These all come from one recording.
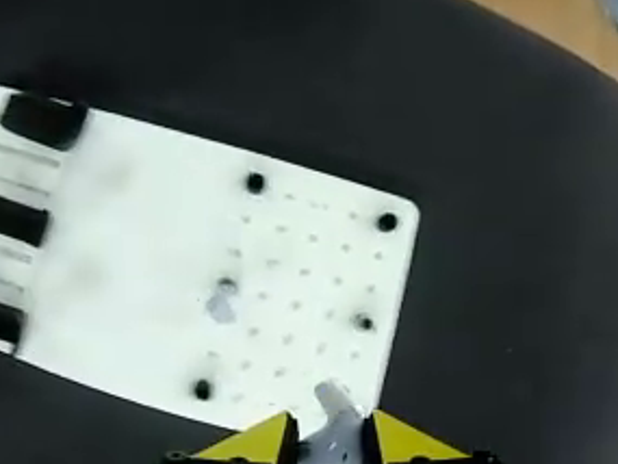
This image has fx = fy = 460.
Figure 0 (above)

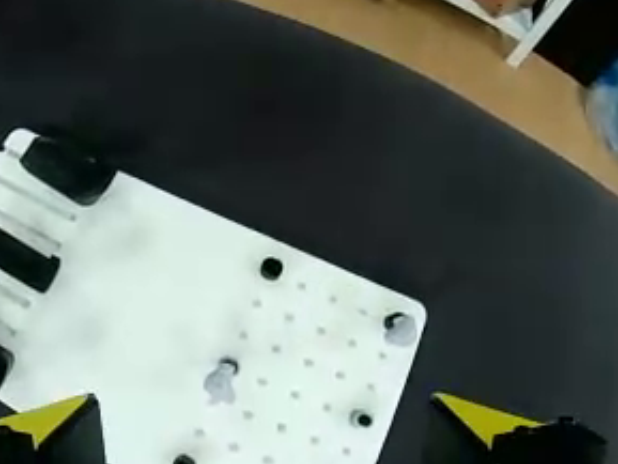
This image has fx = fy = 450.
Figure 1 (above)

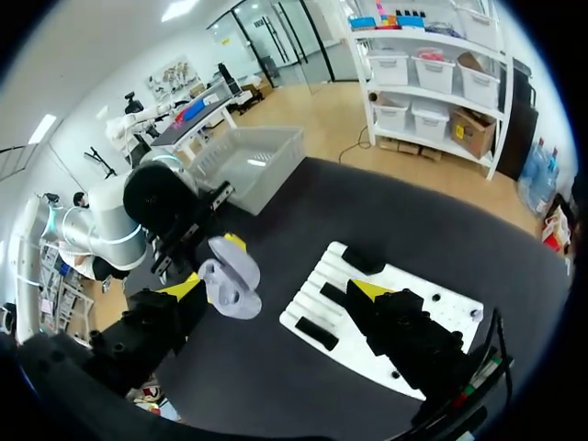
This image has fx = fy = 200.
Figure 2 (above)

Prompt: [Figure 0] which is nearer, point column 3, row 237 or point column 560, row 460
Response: point column 3, row 237

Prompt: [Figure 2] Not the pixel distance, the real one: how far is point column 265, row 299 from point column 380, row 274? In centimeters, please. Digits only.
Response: 19.2

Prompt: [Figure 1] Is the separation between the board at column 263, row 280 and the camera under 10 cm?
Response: no

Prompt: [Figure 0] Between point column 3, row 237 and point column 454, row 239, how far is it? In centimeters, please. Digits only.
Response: 28.6

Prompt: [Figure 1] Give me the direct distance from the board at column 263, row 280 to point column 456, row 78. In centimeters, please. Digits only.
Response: 137.6

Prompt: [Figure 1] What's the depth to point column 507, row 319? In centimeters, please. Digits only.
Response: 28.9

